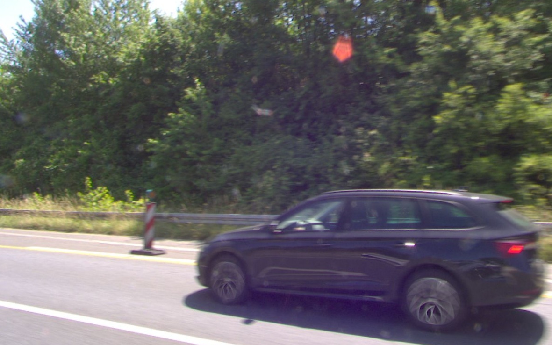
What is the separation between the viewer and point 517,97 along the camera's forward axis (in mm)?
13281

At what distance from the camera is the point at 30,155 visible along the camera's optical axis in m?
27.1

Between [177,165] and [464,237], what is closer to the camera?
[464,237]

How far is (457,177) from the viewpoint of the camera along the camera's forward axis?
1243 cm

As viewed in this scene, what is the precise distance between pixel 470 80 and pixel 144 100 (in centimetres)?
1675

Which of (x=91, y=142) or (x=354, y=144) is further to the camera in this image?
(x=91, y=142)

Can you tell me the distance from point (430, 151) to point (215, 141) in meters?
8.70

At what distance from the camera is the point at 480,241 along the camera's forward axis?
4473mm

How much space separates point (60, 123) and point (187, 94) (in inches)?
370

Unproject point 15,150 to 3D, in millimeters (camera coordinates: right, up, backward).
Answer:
(-16426, 1326, -30256)

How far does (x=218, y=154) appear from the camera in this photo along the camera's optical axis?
775 inches

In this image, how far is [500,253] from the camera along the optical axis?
4351 mm

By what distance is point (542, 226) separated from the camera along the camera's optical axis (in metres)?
4.33

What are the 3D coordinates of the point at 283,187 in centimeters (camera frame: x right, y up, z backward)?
(26, -47, -1447)

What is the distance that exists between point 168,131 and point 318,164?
28.0 ft

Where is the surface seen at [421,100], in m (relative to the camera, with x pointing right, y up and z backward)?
(4.59, 2.18, -14.20)

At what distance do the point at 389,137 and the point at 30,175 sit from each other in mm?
20408

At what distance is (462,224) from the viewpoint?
15.5 feet

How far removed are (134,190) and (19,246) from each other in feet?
28.8

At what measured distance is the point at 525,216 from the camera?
14.6ft

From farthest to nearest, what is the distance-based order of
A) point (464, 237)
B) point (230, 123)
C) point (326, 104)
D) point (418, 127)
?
1. point (230, 123)
2. point (326, 104)
3. point (418, 127)
4. point (464, 237)

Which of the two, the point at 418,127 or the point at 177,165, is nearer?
the point at 418,127

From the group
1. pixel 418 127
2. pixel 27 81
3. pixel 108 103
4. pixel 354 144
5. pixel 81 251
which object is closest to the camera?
pixel 81 251
